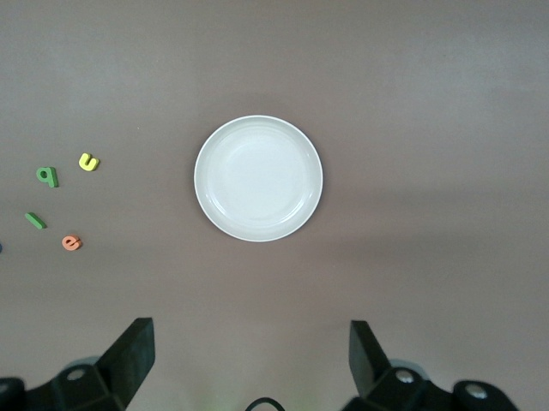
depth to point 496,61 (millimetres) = 500
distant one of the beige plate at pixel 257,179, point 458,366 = point 458,366
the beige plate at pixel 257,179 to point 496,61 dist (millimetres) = 407
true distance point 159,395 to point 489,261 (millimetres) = 659
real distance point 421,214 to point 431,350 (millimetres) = 270
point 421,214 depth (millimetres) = 554
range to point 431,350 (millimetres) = 618
